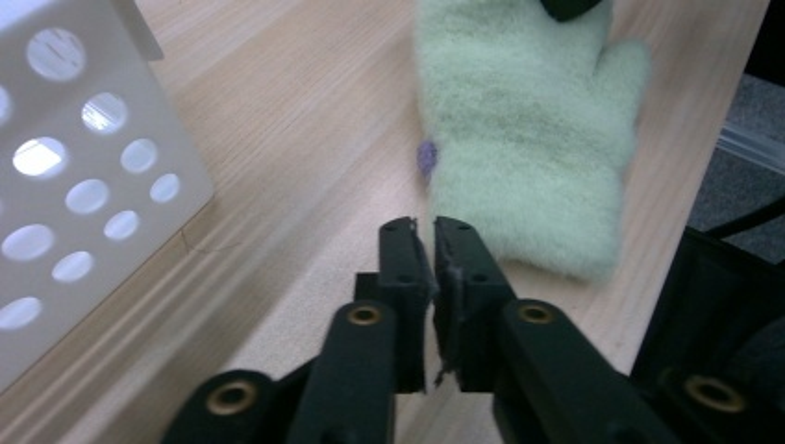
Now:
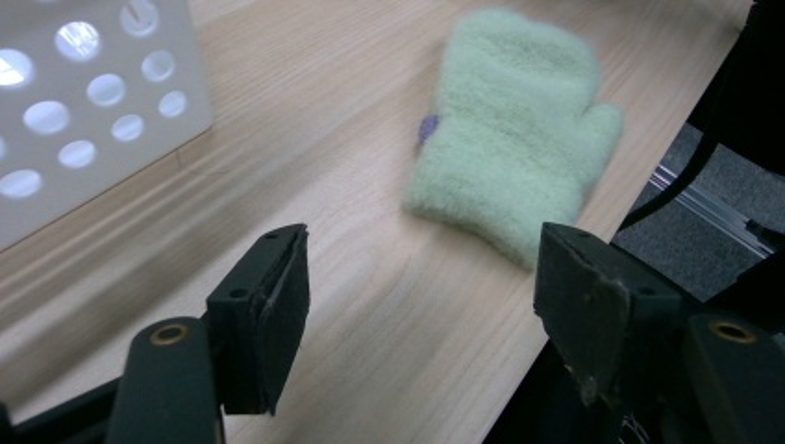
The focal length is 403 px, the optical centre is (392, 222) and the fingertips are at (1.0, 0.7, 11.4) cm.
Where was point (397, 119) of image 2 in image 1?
[410, 147]
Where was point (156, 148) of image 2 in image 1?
[158, 235]
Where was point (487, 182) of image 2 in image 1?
[516, 210]
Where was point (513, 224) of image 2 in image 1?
[560, 251]
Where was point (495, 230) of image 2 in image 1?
[541, 263]
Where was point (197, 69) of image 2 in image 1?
[184, 144]
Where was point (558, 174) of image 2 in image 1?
[589, 169]
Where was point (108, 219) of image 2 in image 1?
[120, 322]
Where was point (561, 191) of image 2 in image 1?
[598, 187]
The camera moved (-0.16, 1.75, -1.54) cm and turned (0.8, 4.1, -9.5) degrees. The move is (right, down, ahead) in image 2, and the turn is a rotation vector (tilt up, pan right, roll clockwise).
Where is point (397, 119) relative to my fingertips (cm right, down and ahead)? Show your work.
Match in image 1: (410, 147)
Lens distortion: small
With the camera's turn undone = (410, 147) rotated by (-0.8, -4.1, 9.5) degrees = (393, 155)
Disparity in y = 155 - 119 = 36 px
Pixels from centre = 155 - 222 = -67 px
Depth = (focal length * move down - pixels from centre * move ahead) / disparity = (403 * 1.75 - (-67) * (-1.54)) / 36 = (705.25 - 103.18) / 36 = 602.07 / 36 = 16.7 cm
Right of the camera = (x - centre x) * depth / focal length = (397 - 392) * 16.7 / 403 = 0.2 cm
Down from the camera = (y - centre y) * depth / focal length = (119 - 222) * 16.7 / 403 = -4.3 cm
Offset = (right, down, depth) - fingertips = (0.2, -4.3, 16.7) - (1.0, 0.7, 11.4) = (-0.8, -5.0, 5.3) cm
Between the fingers? no
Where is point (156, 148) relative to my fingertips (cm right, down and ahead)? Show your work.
Match in image 1: (158, 235)
Lens distortion: small
With the camera's turn undone = (158, 235) rotated by (-0.8, -4.1, 9.5) degrees = (119, 198)
Disparity in y = 198 - 148 = 50 px
Pixels from centre = 198 - 222 = -24 px
Depth = (focal length * move down - pixels from centre * move ahead) / disparity = (403 * 1.75 - (-24) * (-1.54)) / 50 = (705.25 - 36.96) / 50 = 668.29 / 50 = 13.4 cm
Right of the camera = (x - centre x) * depth / focal length = (156 - 392) * 13.4 / 403 = -7.8 cm
Down from the camera = (y - centre y) * depth / focal length = (148 - 222) * 13.4 / 403 = -2.5 cm
Offset = (right, down, depth) - fingertips = (-7.8, -2.5, 13.4) - (1.0, 0.7, 11.4) = (-8.8, -3.2, 2.0) cm
Between the fingers? no
